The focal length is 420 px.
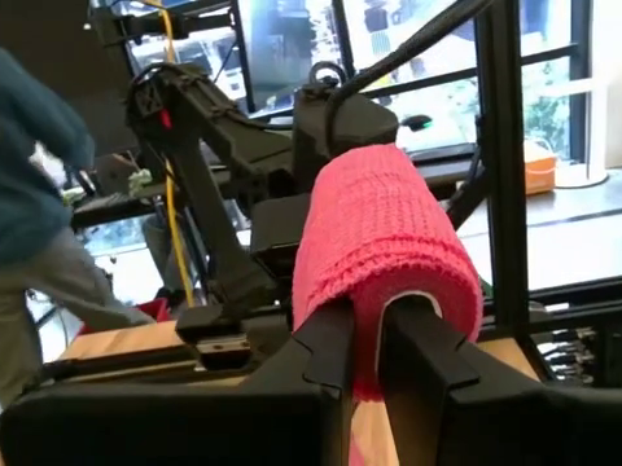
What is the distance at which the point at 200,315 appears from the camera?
603 millimetres

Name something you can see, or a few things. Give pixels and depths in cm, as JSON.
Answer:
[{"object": "bandage", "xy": [384, 246], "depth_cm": 9.2}]

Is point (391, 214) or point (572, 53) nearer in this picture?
point (391, 214)

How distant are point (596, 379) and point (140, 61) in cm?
111.3

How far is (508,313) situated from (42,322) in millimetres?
3325

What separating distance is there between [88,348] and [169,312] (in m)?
1.824

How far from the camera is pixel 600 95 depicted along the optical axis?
2.786m

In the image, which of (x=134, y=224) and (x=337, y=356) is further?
(x=134, y=224)

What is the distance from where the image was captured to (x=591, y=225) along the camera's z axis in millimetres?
2301

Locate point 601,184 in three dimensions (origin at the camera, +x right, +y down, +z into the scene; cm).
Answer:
(194.9, -32.5, 276.2)

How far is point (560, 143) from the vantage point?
3.083 meters

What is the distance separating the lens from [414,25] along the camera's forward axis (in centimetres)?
307.7

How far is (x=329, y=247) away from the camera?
101 mm

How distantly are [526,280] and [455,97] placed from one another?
117.46 inches

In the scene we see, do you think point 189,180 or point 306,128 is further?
point 189,180

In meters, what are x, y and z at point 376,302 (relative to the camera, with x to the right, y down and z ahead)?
(0.014, 0.015, 0.091)

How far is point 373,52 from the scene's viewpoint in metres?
3.155

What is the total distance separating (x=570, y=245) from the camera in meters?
2.170
